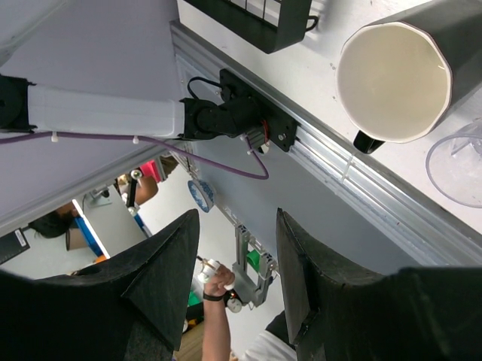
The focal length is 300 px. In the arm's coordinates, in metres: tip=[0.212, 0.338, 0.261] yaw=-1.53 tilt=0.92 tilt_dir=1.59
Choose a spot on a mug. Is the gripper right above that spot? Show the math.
Mug: at (410, 65)
Where the gripper would land: (424, 98)
Error right in the image: about -0.033 m
Error up in the image: about 0.001 m
Image right, in the arm's axes = (cos(yaw), sin(yaw)) = (cos(-1.53), sin(-1.53)) = (0.041, -0.999)
Image up, in the arm's axes = (-sin(yaw), cos(yaw)) = (0.999, 0.041)
Move = error right * image right + error up * image up = -0.033 * (0.041, -0.999) + 0.001 * (0.999, 0.041) = (0.000, 0.033) m
New position = tip + move = (0.212, 0.338) + (0.000, 0.033) = (0.212, 0.371) m
Distance to move = sqrt(0.000^2 + 0.033^2) = 0.033 m
Lined up (within 0.02 m)? 0.033 >= 0.02, so no
